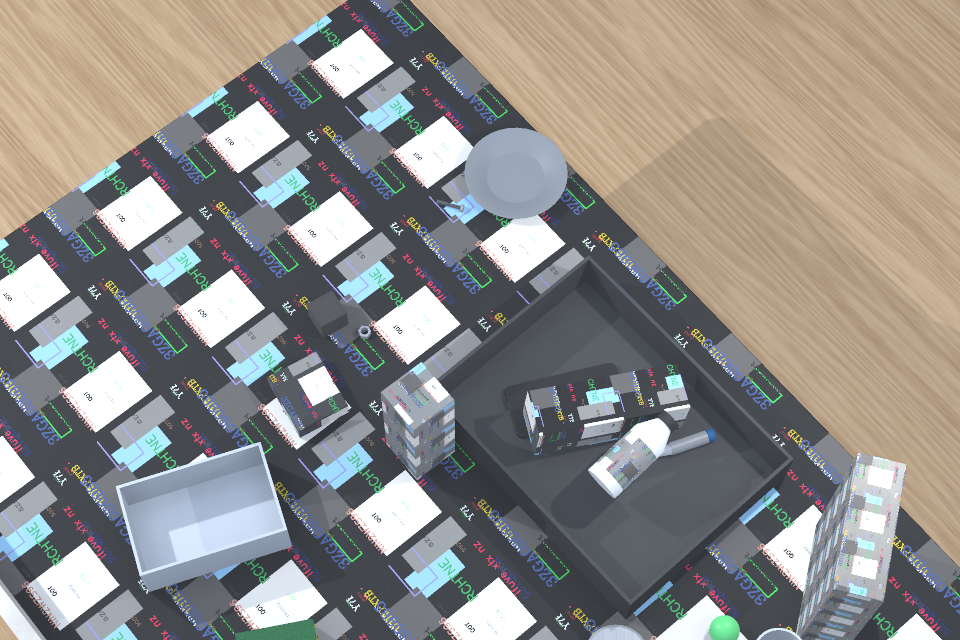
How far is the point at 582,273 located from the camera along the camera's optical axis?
8.589 feet

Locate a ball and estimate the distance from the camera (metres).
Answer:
[724,628], 2.419 metres

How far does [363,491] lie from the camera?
253.1 cm

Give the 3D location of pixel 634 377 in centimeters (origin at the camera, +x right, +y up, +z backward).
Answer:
(20.8, -7.8, -251.4)

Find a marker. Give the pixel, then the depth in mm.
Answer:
(689, 442), 2542 mm

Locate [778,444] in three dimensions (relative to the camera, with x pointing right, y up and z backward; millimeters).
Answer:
(398, -166, -2484)

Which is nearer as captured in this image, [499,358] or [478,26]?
[499,358]

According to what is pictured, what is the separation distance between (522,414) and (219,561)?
1.500 ft

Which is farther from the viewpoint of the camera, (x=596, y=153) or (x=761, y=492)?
(x=596, y=153)

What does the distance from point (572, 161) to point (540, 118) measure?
4.25 inches

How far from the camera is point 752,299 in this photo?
3345mm

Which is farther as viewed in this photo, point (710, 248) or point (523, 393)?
point (710, 248)

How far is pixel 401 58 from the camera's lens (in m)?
2.805

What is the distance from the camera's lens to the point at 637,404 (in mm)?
2497

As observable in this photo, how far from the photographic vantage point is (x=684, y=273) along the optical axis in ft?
11.037

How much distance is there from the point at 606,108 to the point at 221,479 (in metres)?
1.288

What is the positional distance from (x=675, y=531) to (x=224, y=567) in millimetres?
606

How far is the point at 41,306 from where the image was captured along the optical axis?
2637mm

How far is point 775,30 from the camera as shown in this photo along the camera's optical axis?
3572 mm
